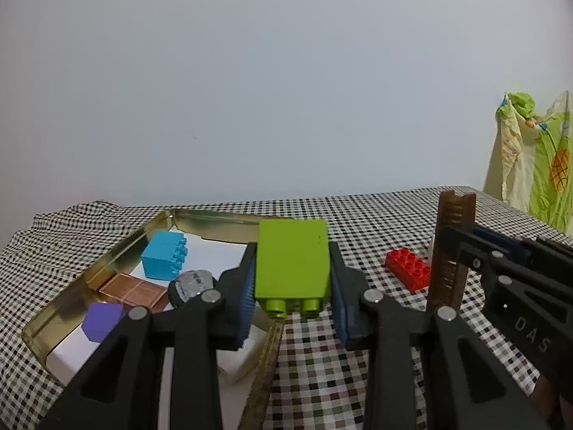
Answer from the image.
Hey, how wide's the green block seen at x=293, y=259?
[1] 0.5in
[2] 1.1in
[2] 1.1in
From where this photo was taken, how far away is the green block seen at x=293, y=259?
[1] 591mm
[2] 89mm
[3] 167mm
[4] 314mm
[2] 89mm
